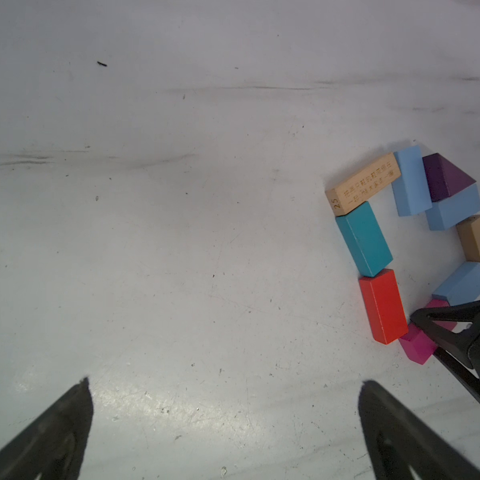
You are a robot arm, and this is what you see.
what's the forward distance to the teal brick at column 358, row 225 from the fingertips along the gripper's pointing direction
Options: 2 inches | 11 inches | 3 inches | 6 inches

6 inches

